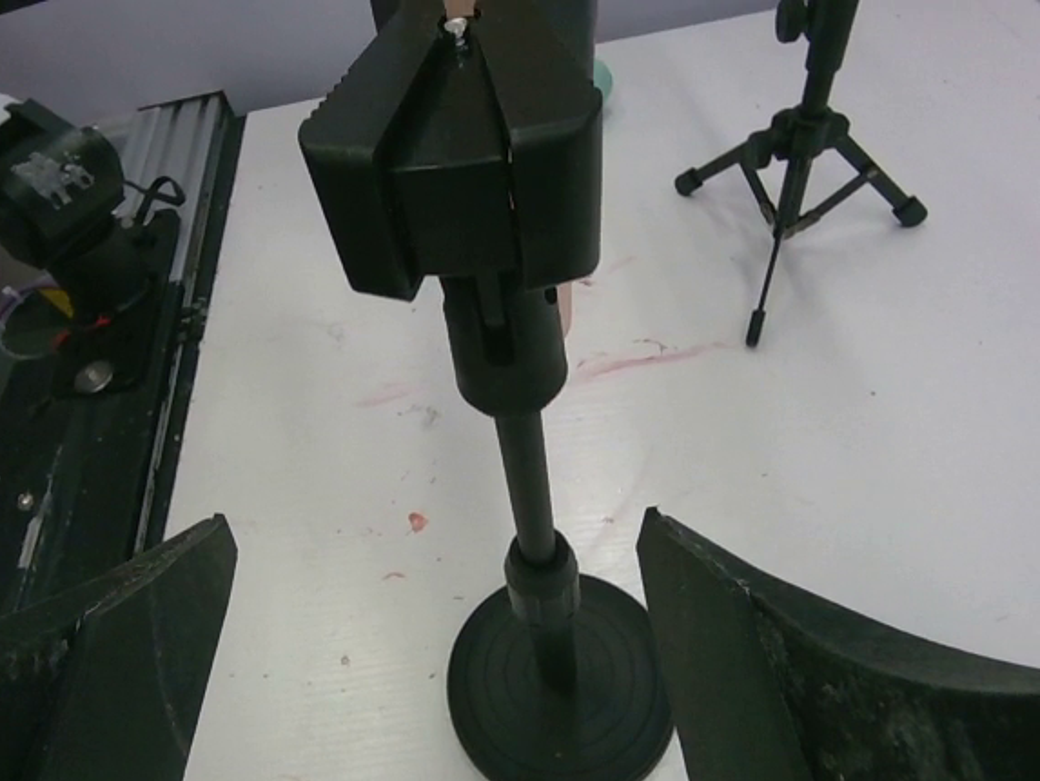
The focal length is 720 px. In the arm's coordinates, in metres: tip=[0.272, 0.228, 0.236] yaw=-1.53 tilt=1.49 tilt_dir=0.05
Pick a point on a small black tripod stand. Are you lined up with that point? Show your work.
Small black tripod stand: pixel (808, 128)
Going straight down, the gripper lands at: (516, 755)
Error right in the picture ~ 0.190 m
Error up in the picture ~ 0.305 m
Picture right, in the arm's axes = (cos(yaw), sin(yaw)) = (cos(-1.53), sin(-1.53)) = (0.041, -0.999)
Picture up, in the arm's axes = (-sin(yaw), cos(yaw)) = (0.999, 0.041)
Move = error right * picture right + error up * picture up = 0.190 * (0.041, -0.999) + 0.305 * (0.999, 0.041) = (0.312, -0.177) m
New position = tip + move = (0.272, 0.228) + (0.312, -0.177) = (0.584, 0.051) m
Length of the move = sqrt(0.312**2 + (-0.177)**2) = 0.359 m
Lined up (within 0.02 m)? 0.359 >= 0.02, so no
